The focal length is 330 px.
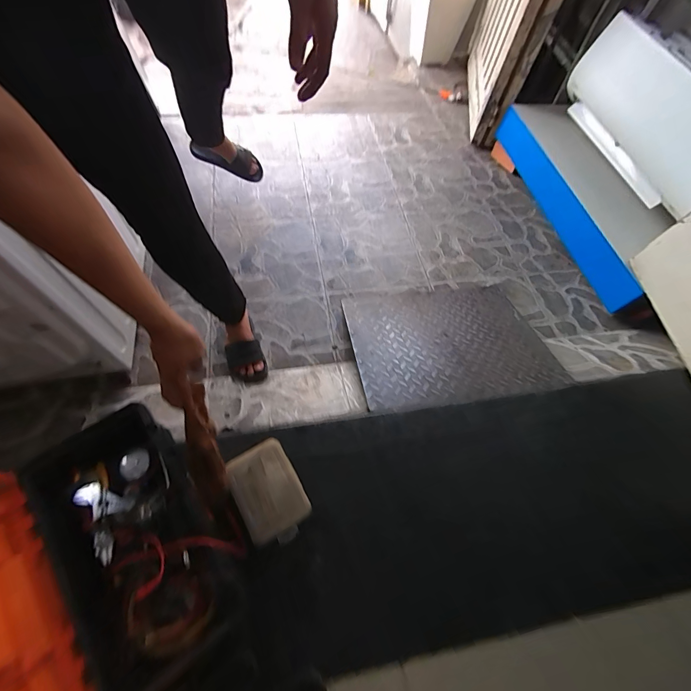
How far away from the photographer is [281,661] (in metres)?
0.642

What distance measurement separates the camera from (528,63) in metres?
1.407

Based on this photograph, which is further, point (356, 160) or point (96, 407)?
point (356, 160)

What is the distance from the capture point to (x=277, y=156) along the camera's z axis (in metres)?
1.602

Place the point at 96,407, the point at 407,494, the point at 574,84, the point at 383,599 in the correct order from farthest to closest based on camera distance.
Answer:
the point at 574,84 > the point at 96,407 > the point at 407,494 > the point at 383,599

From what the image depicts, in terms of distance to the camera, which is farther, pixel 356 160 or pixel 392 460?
pixel 356 160

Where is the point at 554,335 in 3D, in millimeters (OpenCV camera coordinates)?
(746, -36, 1188)

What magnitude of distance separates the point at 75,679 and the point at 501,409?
3.217 feet

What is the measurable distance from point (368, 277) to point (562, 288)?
2.643ft

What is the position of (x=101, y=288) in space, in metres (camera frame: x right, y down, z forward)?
(-0.314, -0.074, 0.431)

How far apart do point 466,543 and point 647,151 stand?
150.4 centimetres

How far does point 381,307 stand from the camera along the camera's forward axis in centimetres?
116.0

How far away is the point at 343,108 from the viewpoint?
1.931 meters

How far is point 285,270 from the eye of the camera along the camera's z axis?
4.053 ft

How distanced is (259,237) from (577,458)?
1248 millimetres

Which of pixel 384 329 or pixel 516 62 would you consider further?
pixel 516 62

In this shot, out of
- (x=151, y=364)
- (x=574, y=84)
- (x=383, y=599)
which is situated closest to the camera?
(x=383, y=599)

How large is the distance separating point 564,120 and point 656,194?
2.109 feet

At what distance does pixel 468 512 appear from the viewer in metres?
0.754

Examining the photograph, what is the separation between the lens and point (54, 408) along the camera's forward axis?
36.78 inches

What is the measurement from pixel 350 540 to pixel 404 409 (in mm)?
339

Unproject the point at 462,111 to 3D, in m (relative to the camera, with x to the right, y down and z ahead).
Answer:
(0.647, -1.296, 1.848)

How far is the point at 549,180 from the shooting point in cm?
137.0
